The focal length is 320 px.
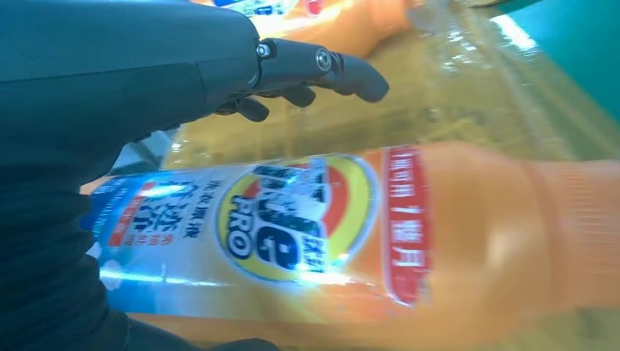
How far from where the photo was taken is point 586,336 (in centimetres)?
12.2

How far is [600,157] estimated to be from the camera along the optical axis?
0.170 meters
